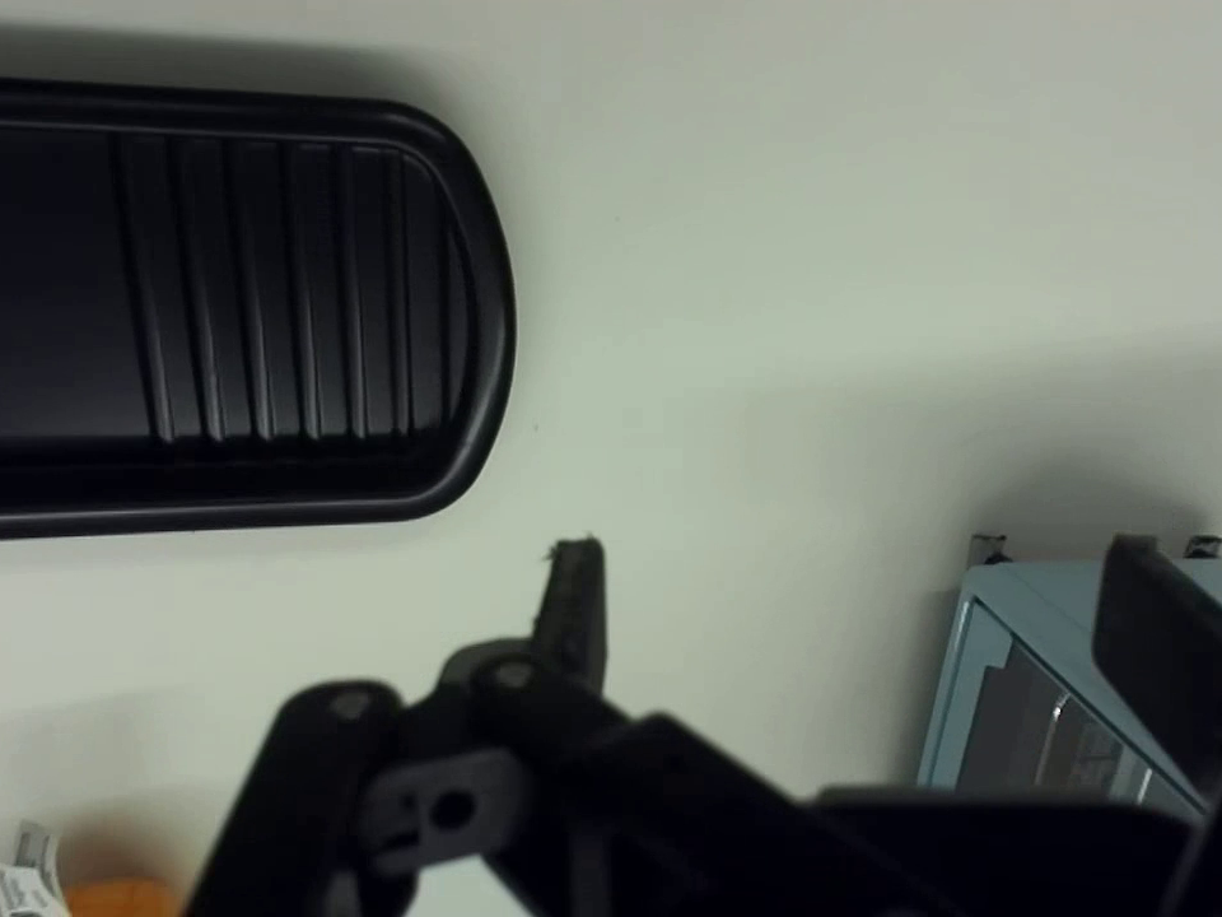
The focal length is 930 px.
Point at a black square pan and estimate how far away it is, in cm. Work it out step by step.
Position in the image: (180, 307)
Edge pixels: (182, 91), (182, 530)
Apparent size = 530 - 91 = 439 px
Real size: about 15.3 cm
Depth = focal length * real size / apparent size = 930 * 15.3 / 439 = 32.4 cm
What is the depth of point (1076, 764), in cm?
40.2
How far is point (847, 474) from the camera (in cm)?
43.5
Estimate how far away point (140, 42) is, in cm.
30.8
